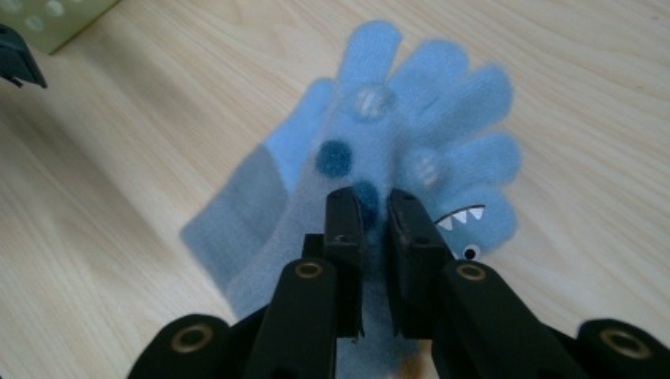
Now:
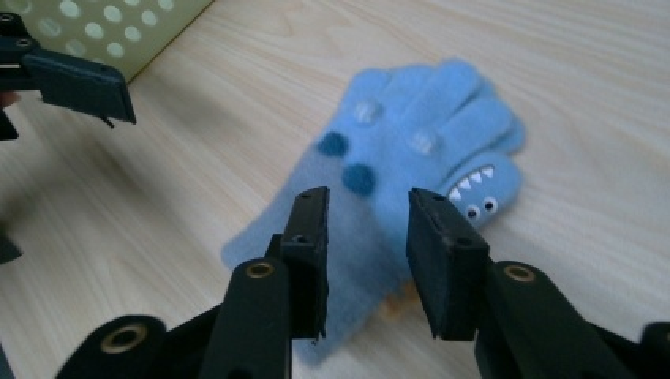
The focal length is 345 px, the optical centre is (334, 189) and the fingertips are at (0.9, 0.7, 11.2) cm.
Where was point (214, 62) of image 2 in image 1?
[161, 37]
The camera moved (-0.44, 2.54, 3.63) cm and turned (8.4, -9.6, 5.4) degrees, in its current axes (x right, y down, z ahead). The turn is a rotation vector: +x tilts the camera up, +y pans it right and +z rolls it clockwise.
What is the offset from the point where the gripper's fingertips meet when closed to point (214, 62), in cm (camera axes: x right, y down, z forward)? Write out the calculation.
In image 1: (161, 37)
Lens distortion: small
Corrected for the turn = (161, 37) rotated by (-8.4, 9.6, -5.4) degrees = (225, 114)
Parallax in y = 114 − 62 = 52 px
Pixels from centre = 114 − 189 = -75 px
Depth = (focal length × move down − pixels from centre × move ahead) / parallax = (345 × 2.54 − (-75) × 3.63) / 52 = (876.3 − (-272.25)) / 52 = 1148.55 / 52 = 22.1 cm
Right of the camera = (x − centre x) × depth / focal length = (214 − 334) × 22.1 / 345 = -7.7 cm
Down from the camera = (y − centre y) × depth / focal length = (62 − 189) × 22.1 / 345 = -8.1 cm
Offset = (right, down, depth) − fingertips = (-7.7, -8.1, 22.1) − (0.9, 0.7, 11.2) = (-8.6, -8.8, 10.9) cm
Between the fingers? no
